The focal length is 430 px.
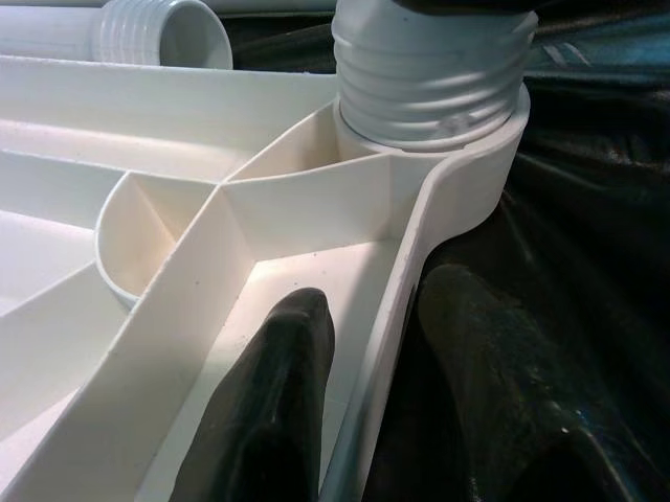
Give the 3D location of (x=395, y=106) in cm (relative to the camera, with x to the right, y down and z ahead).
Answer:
(1.5, -3.8, 11.3)

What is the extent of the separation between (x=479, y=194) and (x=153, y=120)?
0.507ft

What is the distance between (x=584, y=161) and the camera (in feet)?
0.524

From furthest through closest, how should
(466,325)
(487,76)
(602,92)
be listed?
1. (602,92)
2. (487,76)
3. (466,325)

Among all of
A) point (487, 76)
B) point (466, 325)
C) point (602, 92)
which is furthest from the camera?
point (602, 92)

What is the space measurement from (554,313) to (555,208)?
42 mm

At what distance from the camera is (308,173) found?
0.400 feet

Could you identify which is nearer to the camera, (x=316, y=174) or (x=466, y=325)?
(x=466, y=325)

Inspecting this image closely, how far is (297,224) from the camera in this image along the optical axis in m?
0.137

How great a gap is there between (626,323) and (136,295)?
14.1 cm

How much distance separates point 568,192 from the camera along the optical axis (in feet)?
0.490

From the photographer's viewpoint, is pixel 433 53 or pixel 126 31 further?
pixel 126 31

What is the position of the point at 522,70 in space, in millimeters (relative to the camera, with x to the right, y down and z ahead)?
(48, -47, 112)

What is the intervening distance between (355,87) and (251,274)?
71 millimetres

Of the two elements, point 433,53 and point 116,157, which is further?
point 116,157

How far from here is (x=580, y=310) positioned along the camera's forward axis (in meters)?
0.123

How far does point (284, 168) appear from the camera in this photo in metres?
0.149

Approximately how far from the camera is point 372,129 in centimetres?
12.4

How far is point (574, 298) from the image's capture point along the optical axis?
126 millimetres

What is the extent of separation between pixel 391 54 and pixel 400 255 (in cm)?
4.9

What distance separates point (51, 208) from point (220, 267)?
0.090 m

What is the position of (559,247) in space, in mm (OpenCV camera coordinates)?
(71, -1, 138)

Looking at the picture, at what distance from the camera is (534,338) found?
66 millimetres
